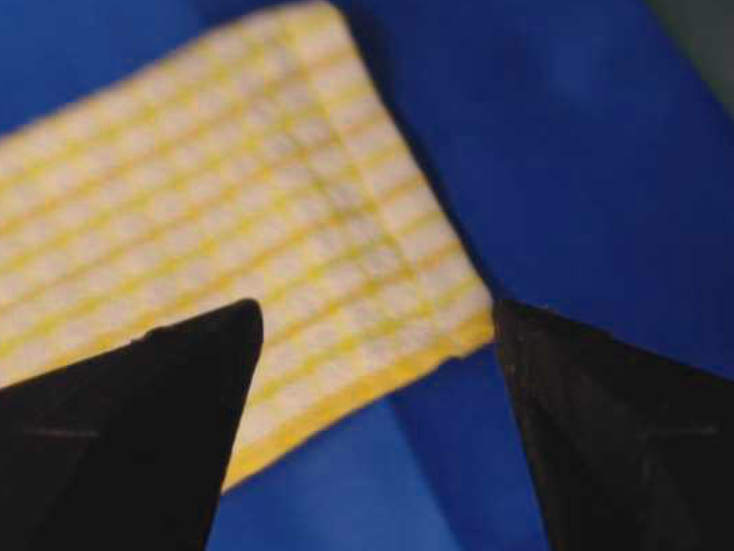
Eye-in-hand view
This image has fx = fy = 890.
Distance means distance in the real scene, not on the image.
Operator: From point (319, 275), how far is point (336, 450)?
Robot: 6 centimetres.
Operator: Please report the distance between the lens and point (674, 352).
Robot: 27 centimetres.
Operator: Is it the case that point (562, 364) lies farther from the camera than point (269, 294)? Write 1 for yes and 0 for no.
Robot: 0
